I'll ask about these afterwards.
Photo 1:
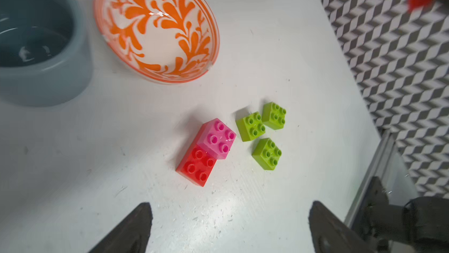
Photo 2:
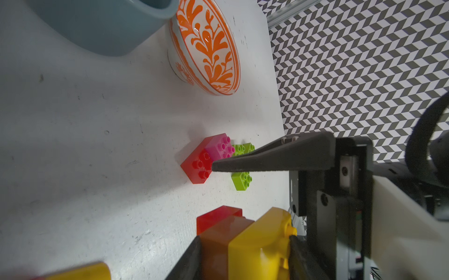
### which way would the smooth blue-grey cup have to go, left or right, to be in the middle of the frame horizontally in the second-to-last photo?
Right.

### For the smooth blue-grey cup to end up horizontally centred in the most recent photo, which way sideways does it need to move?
Right.

